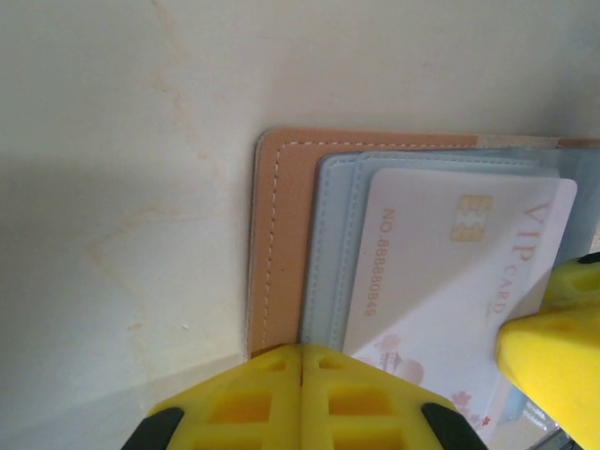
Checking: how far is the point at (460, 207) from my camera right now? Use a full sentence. Seen from the camera, the point at (460, 207) lies at a depth of 92 mm.
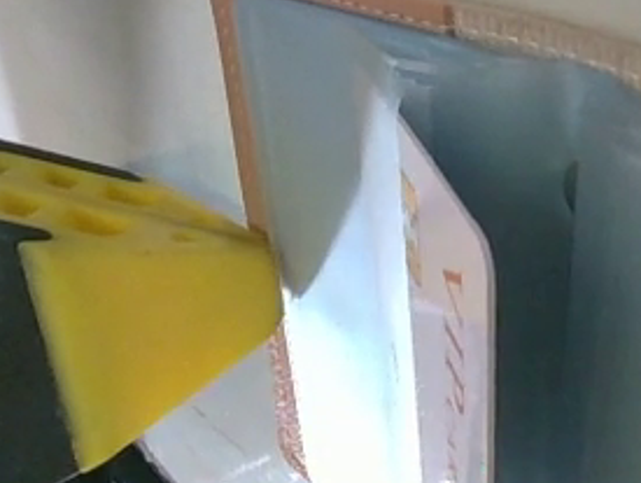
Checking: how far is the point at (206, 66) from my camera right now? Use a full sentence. Seen from the camera, the point at (206, 66) lies at a depth of 179 mm.
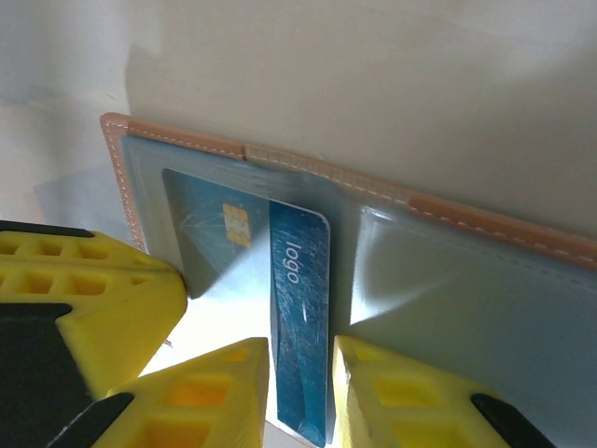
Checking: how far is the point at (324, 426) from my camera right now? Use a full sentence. Seen from the camera, the point at (324, 426) lies at a depth of 108 mm.
